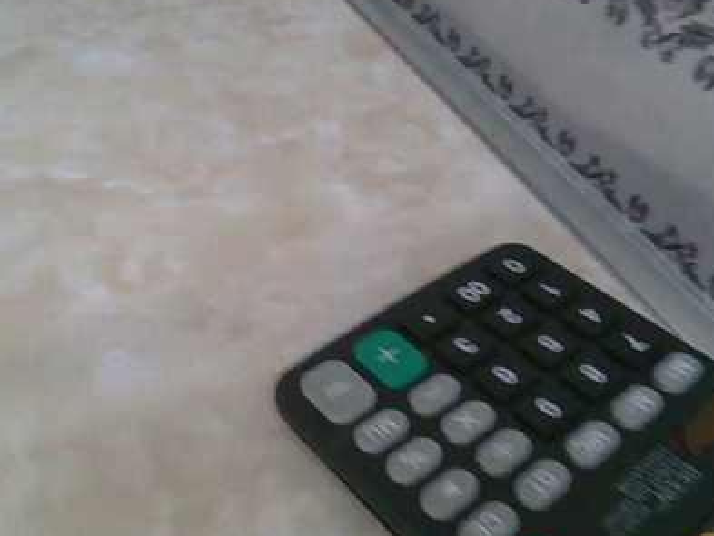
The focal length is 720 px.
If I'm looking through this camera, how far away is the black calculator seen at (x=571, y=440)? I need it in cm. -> ~20.1 centimeters
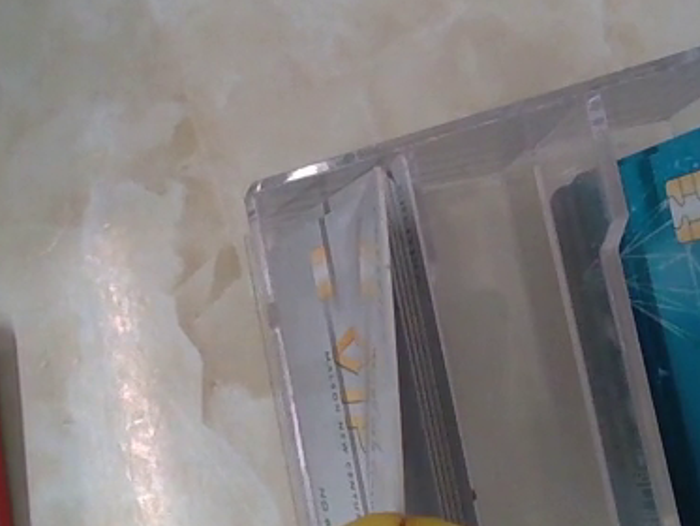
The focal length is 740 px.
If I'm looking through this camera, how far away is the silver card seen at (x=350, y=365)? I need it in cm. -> ~15.1 centimeters
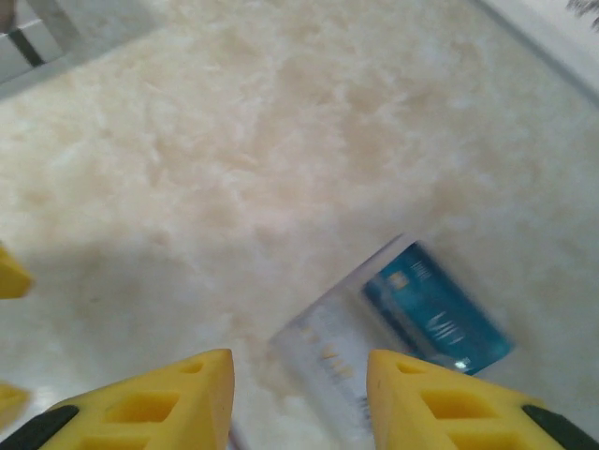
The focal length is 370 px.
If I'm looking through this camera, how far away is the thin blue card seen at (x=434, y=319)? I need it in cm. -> ~24.1 centimeters
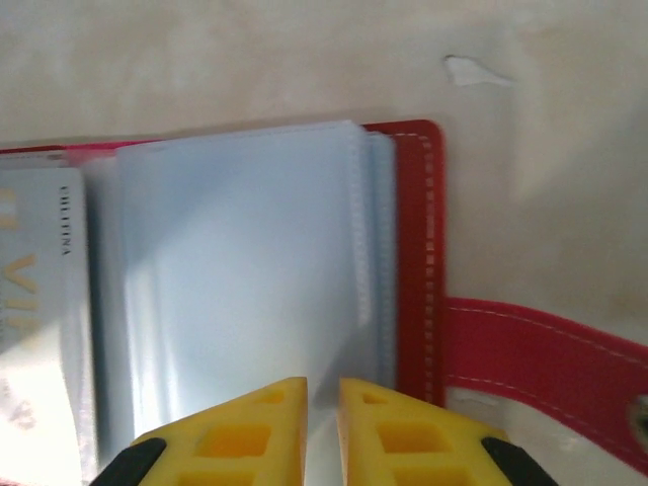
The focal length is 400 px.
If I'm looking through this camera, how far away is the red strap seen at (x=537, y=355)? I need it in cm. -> ~8.8 centimeters
